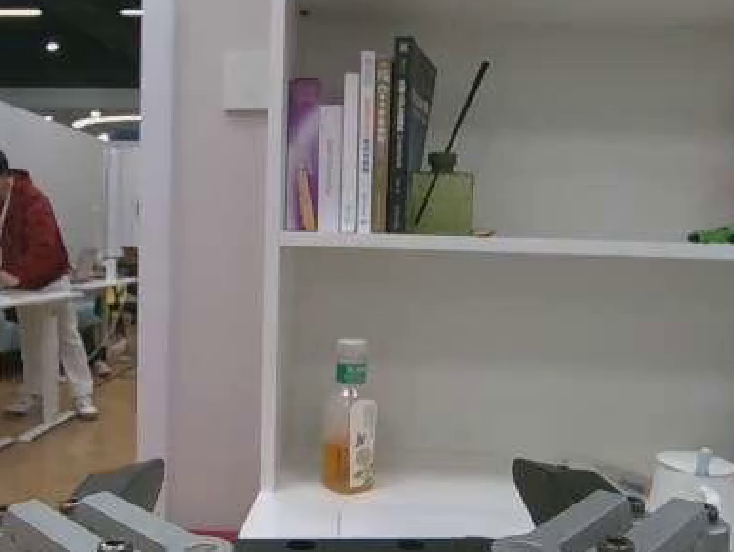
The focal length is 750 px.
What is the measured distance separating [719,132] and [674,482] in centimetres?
57.9

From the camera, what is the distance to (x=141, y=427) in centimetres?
121.1

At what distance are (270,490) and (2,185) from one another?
139.79 inches

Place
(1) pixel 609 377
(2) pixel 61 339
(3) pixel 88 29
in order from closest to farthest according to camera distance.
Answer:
(1) pixel 609 377
(2) pixel 61 339
(3) pixel 88 29

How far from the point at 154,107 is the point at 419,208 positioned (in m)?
0.454

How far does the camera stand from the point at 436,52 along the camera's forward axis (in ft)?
3.857

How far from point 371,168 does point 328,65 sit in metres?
0.260

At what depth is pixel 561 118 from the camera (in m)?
1.180

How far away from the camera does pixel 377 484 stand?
40.75 inches

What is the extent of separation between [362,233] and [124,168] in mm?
5154

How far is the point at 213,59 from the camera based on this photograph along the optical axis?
1.193 metres

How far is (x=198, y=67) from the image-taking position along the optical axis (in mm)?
1194

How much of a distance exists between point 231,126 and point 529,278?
1.739ft

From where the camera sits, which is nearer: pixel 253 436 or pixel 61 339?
pixel 253 436

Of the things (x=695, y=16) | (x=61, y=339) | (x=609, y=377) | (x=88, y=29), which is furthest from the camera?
(x=88, y=29)

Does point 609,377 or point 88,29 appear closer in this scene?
point 609,377

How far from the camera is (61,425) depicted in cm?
392.9

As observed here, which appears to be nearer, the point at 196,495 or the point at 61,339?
the point at 196,495

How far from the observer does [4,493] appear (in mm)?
2798

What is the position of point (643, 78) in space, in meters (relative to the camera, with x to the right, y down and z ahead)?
(0.413, -0.295, 1.174)

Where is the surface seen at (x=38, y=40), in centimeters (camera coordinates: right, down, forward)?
(-271.7, -194.7, 603.2)

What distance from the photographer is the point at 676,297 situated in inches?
47.00

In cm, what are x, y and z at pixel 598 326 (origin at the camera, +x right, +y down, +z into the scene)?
(35.6, 8.0, 119.7)
